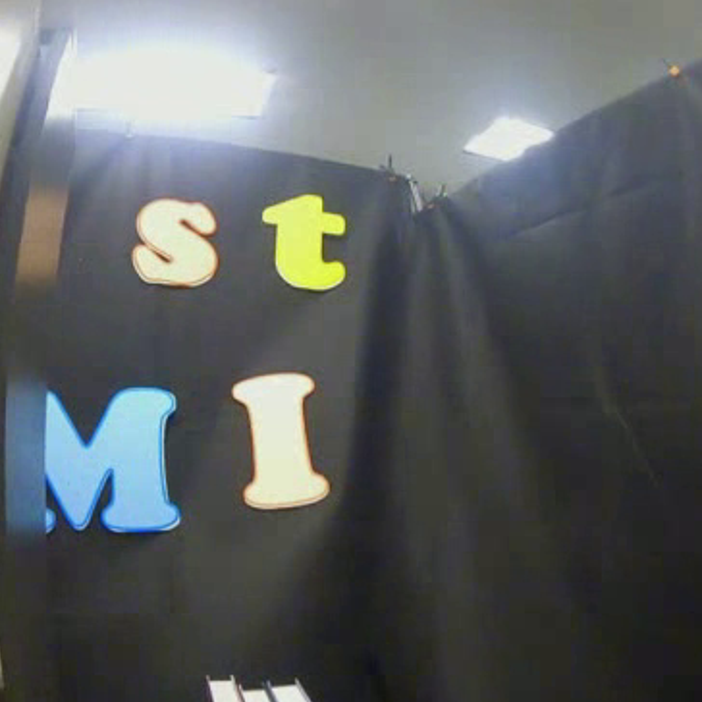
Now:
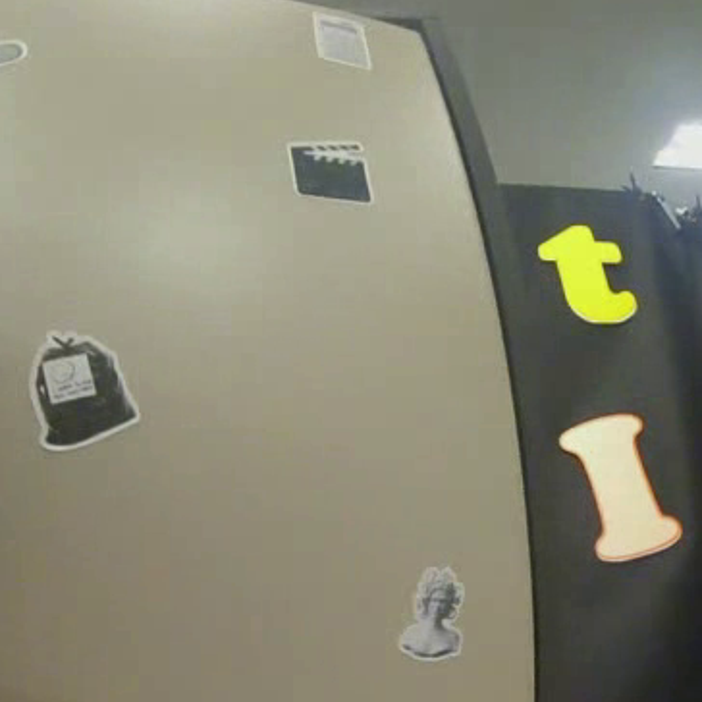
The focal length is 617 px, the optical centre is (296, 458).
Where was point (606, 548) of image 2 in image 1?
[254, 494]
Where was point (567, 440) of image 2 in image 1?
[240, 389]
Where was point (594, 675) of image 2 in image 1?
[224, 613]
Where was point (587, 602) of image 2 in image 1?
[225, 541]
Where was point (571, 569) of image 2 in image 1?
[215, 508]
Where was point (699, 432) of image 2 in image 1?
[371, 402]
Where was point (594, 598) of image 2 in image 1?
[234, 538]
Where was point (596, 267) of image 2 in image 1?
[316, 235]
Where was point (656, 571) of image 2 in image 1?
[300, 523]
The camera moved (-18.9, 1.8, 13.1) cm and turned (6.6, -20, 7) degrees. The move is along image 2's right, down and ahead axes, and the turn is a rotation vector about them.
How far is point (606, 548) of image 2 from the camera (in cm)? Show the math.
Same point in image 1: (254, 494)
Lens distortion: too large to triangulate
Estimated depth ≈ 87.5 cm
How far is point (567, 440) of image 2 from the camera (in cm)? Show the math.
Same point in image 1: (240, 389)
Lens distortion: too large to triangulate
Estimated depth ≈ 94.6 cm
